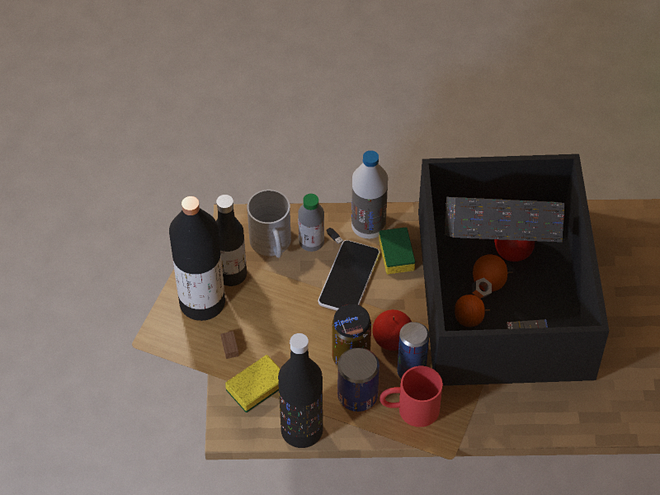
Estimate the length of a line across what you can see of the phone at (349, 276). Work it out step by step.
Physical size: about 7.6 cm
Opposite edges: (331, 269), (367, 284)
Size in pixels = sqrt((367 - 331)^2 + (284 - 269)^2) = 39 px
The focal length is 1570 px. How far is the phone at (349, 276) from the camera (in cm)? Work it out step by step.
Depth = focal length * physical size / size in pixels = 1570 * 7.6 / 39 = 305.9 cm
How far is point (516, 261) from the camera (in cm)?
305.4
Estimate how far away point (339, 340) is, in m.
2.84
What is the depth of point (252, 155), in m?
4.13
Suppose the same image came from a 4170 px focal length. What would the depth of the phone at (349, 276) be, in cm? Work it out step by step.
Depth = focal length * physical size / size in pixels = 4170 * 7.6 / 39 = 812.6 cm
